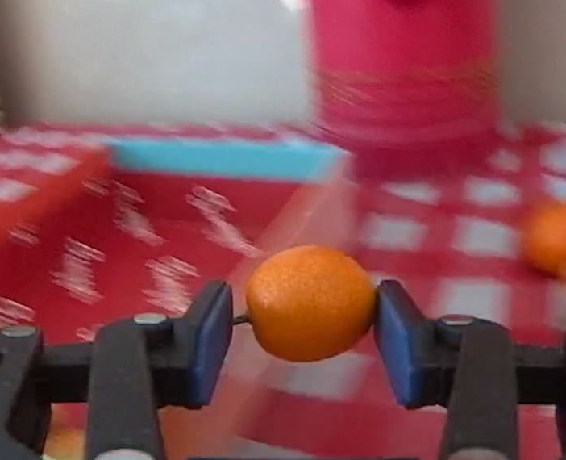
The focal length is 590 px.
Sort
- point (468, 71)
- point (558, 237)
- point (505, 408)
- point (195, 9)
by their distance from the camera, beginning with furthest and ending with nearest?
point (195, 9)
point (468, 71)
point (558, 237)
point (505, 408)

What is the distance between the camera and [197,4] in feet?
1.90

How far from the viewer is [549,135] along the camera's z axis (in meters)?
0.45

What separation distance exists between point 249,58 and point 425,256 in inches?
13.30

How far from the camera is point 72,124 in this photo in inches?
28.05

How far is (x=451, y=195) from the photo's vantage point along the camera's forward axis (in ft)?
1.26

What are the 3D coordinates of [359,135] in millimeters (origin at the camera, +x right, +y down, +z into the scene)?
(53, -65, 411)

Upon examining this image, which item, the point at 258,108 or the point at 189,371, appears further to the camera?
the point at 258,108

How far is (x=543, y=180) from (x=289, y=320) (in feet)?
1.04

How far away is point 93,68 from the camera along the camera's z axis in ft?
2.18

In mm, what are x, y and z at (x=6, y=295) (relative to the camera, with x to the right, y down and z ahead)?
(-155, 40, 312)

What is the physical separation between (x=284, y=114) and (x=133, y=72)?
0.610 feet

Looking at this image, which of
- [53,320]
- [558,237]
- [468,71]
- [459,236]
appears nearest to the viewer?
[558,237]

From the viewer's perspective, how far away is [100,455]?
0.06 metres

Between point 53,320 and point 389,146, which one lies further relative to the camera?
point 389,146

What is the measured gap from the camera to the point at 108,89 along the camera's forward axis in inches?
26.34

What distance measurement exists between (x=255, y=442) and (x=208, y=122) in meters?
0.46

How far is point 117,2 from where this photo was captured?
61.4cm

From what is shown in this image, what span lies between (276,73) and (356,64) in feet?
0.66

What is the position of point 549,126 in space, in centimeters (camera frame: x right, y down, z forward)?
(22.3, -8.3, 46.4)

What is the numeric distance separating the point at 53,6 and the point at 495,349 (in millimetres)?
701

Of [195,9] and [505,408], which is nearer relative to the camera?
[505,408]

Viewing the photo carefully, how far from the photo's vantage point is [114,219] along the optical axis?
39.7cm
